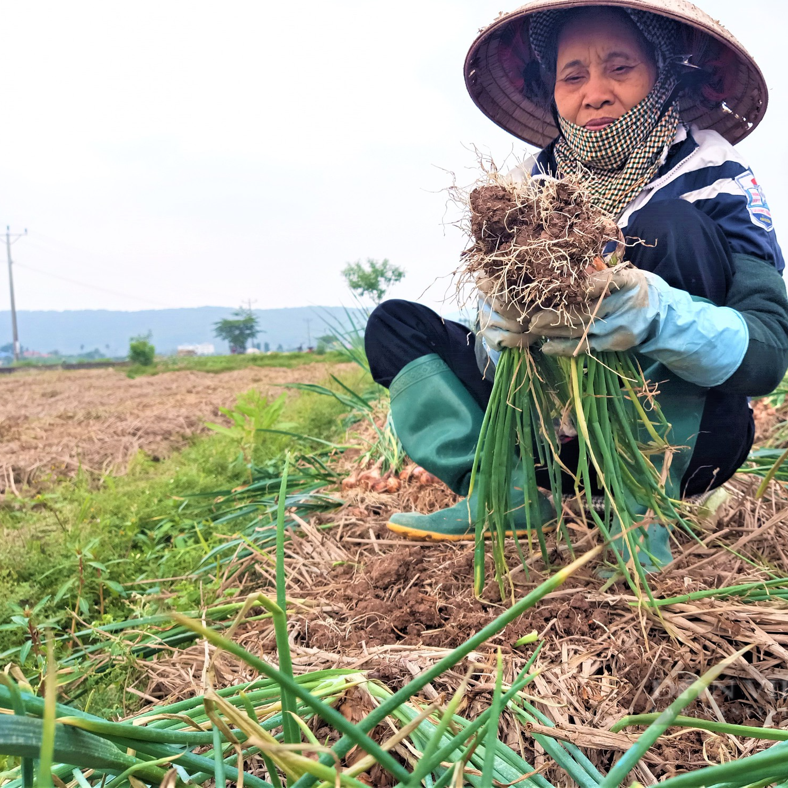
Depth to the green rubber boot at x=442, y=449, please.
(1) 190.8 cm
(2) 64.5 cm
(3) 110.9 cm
(3) 110.9 cm

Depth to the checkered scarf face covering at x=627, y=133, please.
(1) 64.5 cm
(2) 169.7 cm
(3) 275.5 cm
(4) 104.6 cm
(4) 104.6 cm

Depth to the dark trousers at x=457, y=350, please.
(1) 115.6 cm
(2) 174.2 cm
(1) 115.6 cm

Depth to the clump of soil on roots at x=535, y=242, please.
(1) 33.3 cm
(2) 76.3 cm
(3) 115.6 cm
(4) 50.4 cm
(2) 76.3 cm

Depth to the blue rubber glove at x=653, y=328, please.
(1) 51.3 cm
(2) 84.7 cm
(2) 84.7 cm

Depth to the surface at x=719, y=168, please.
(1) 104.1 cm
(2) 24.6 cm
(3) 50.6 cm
(1) 104.1 cm

